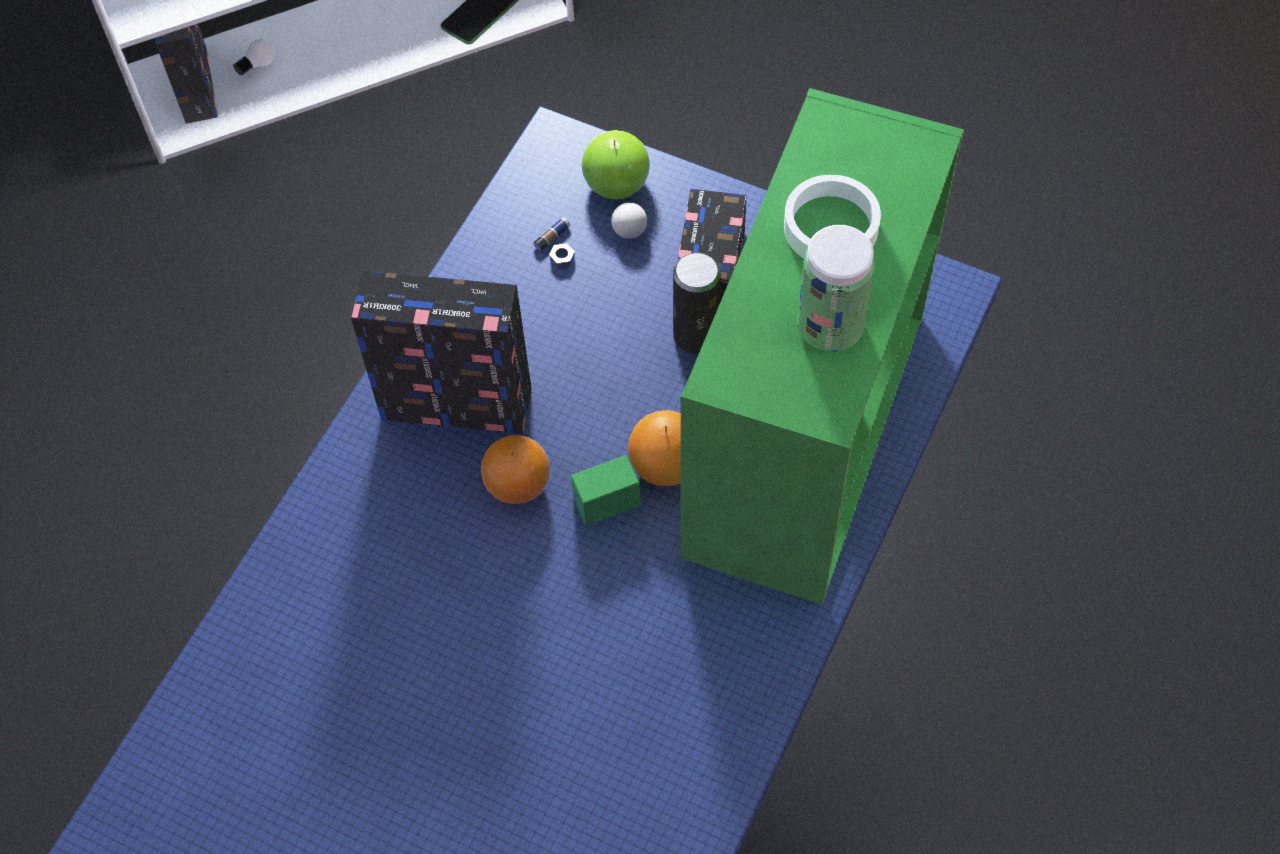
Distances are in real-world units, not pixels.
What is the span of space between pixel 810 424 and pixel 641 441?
1.133ft

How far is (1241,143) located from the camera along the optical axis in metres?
3.106

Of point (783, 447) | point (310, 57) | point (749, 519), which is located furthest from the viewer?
point (310, 57)

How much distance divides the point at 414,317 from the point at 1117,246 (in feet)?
5.276

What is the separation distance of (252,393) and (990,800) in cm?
134.4

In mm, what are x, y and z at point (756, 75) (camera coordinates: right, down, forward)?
(214, -646, 3207)

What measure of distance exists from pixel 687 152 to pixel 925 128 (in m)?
1.404

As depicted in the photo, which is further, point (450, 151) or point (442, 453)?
point (450, 151)

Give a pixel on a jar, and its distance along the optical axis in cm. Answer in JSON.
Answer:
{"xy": [835, 288], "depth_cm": 152.6}

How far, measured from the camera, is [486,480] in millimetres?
1893

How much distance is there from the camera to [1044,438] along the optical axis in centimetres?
281.6

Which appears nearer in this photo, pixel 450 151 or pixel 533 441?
pixel 533 441

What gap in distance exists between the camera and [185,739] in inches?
70.96

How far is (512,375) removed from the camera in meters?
1.864

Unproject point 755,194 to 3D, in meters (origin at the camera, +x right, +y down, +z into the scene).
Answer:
(0.141, -0.285, 2.136)

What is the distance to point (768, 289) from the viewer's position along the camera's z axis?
5.422ft

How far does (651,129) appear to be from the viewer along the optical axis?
3.149 meters

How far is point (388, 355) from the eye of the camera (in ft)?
6.103
